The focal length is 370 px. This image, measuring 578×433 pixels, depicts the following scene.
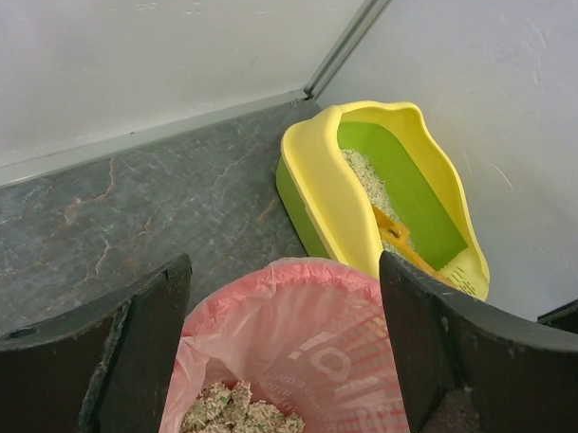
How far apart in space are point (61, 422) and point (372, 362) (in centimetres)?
28.6

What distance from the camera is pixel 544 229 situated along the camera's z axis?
0.603 meters

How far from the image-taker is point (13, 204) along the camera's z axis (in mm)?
391

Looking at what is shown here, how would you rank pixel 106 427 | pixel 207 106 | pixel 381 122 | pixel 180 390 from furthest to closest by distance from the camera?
1. pixel 381 122
2. pixel 207 106
3. pixel 180 390
4. pixel 106 427

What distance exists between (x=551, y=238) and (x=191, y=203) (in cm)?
57.2

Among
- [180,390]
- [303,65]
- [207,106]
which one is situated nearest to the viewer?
[180,390]

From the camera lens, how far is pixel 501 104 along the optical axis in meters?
0.576

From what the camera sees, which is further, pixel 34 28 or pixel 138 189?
pixel 138 189

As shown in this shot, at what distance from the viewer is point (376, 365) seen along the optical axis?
31.4 centimetres

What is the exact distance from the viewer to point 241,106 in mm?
639

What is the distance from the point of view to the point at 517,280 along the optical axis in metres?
0.666

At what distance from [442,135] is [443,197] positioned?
118 millimetres

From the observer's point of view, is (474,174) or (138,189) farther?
(474,174)

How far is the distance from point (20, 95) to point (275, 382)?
14.80 inches

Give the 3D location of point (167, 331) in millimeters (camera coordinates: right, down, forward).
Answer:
(-39, 37, 119)

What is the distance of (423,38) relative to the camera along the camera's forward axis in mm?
613

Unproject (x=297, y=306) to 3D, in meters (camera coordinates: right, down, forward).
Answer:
(0.006, 0.067, 0.275)

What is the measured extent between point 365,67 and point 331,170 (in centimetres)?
33.8

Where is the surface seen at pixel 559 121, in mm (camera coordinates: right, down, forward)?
(394, -138, 535)

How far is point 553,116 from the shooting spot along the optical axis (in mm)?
537

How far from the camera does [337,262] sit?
0.271 metres

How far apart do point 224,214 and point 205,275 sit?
0.094 m
